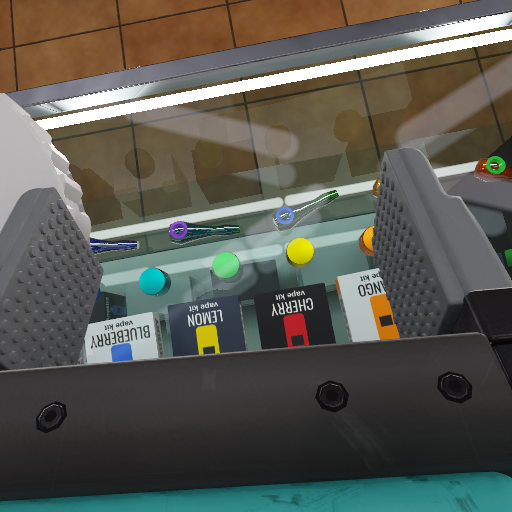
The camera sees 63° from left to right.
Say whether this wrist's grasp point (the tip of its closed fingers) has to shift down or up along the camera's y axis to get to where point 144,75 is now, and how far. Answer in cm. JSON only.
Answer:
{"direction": "up", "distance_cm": 16.6}

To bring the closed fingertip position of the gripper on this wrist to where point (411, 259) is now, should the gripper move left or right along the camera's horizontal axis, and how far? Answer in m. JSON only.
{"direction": "right", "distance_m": 0.046}

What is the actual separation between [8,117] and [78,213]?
0.146ft

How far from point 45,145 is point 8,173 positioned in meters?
0.016

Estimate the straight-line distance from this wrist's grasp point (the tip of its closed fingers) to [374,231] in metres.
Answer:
0.047

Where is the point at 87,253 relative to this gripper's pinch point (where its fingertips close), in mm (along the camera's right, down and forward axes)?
(-46, 11, 5)

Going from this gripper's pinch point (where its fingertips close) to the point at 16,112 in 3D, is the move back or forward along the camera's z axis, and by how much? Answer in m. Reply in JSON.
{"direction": "forward", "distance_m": 0.022}

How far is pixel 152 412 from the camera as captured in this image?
0.206 ft

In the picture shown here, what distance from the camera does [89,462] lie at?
5.9 cm

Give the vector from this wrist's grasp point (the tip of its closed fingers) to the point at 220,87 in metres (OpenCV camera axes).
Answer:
(-0.027, -0.162, 0.297)

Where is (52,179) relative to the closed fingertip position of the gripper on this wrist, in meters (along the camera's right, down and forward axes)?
(-0.063, -0.015, 0.016)

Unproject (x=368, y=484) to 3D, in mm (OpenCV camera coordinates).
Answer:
(15, 30, 55)

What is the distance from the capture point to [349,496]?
5.3 cm

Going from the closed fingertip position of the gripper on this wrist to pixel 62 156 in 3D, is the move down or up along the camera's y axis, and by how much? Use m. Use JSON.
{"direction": "up", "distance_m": 0.026}

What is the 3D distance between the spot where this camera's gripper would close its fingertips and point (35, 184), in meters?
0.072

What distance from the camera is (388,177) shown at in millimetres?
112

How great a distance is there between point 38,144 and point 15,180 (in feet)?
0.050

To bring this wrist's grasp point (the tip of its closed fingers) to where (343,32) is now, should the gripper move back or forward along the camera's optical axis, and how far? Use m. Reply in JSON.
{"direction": "forward", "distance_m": 0.273}

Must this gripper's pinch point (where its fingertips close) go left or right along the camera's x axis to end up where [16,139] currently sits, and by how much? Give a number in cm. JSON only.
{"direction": "left", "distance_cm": 7.8}

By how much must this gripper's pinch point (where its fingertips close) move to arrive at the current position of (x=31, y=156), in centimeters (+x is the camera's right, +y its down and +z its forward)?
(-7.1, -2.4, 1.8)
